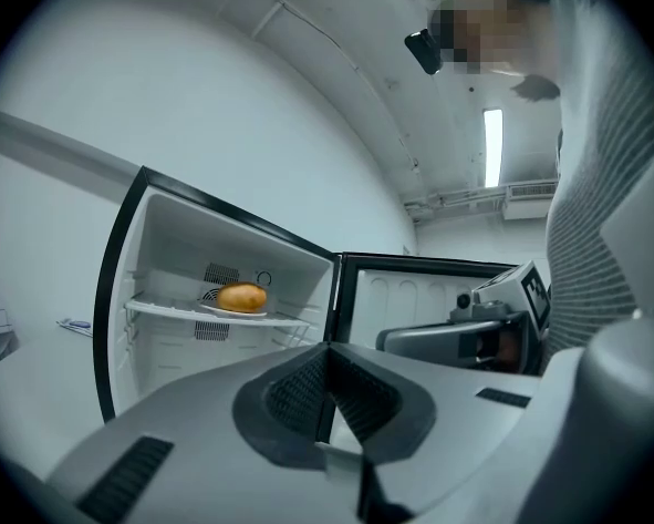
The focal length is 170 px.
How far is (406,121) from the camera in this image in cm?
167.9

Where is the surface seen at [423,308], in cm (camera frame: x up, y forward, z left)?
(-9.7, 31.3, -20.0)

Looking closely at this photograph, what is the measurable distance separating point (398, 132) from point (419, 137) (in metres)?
0.57

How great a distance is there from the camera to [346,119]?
1718mm

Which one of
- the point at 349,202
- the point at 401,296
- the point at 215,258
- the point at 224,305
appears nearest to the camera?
the point at 224,305

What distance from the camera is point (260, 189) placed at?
36.90 inches

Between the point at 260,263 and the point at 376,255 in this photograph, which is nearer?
the point at 376,255

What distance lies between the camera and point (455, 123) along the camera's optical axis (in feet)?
4.82

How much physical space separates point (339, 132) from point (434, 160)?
1.65 metres

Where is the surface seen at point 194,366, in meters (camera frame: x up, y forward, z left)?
(-0.272, 0.322, 0.342)

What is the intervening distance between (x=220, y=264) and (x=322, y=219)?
1.02 meters

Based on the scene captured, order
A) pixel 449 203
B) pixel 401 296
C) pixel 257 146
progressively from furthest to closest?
pixel 449 203 > pixel 257 146 > pixel 401 296

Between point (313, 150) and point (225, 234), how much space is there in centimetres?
136.9

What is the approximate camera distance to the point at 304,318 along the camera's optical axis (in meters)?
0.41

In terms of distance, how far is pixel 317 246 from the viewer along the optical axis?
373mm

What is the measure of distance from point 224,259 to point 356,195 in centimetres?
163.3

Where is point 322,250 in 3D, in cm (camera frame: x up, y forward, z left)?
(2.6, 38.7, 1.0)

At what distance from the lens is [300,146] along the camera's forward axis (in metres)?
1.18

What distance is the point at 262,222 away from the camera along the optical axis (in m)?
0.27

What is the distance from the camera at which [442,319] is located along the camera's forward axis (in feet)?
0.97

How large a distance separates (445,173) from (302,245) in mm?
3192

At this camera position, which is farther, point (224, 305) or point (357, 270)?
point (357, 270)

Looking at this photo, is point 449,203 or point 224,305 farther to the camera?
point 449,203
